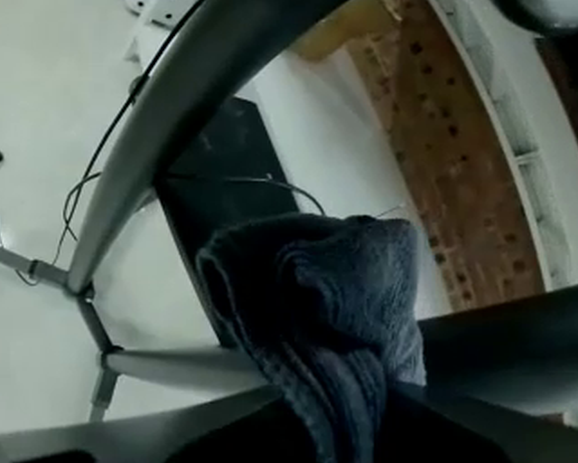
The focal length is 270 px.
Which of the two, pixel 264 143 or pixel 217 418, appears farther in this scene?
pixel 264 143

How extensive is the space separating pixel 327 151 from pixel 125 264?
67.4 cm

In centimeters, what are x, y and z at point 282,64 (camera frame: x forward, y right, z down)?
(62.2, -2.7, -40.7)

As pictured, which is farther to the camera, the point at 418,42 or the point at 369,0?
the point at 418,42

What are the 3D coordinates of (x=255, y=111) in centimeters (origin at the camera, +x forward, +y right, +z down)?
(46.6, -6.2, -20.9)

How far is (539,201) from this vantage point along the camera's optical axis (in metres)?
0.64

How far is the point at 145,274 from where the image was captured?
32.21 inches

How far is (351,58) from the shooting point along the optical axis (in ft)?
3.34

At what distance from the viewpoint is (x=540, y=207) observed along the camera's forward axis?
634 mm

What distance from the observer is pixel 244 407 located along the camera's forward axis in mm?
72

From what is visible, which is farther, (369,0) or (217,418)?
(369,0)

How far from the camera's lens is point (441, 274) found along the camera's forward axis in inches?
38.07

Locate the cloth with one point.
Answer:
(324,319)

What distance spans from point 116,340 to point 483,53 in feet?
4.62

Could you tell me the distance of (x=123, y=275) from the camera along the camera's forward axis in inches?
30.66

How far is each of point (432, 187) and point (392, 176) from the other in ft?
0.60

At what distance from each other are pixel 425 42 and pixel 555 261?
91.6 cm

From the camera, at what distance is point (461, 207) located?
0.88m
